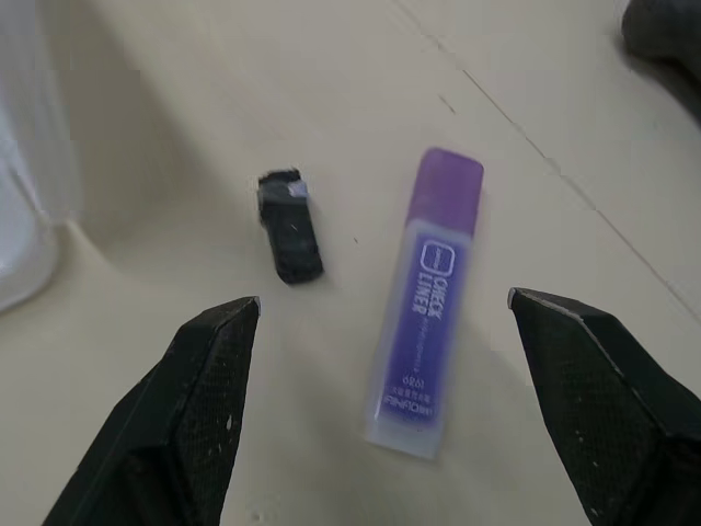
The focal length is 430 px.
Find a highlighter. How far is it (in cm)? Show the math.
Pixel: (429, 298)
Endpoints: (399, 450), (447, 151)
Size in pixels = sqrt((447 - 399)^2 + (450 - 151)^2) = 303 px
True size: about 11.7 cm
Depth = focal length * true size / size in pixels = 430 * 11.7 / 303 = 16.6 cm
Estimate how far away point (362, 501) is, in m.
0.141
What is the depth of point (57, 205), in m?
0.151
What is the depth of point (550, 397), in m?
0.083
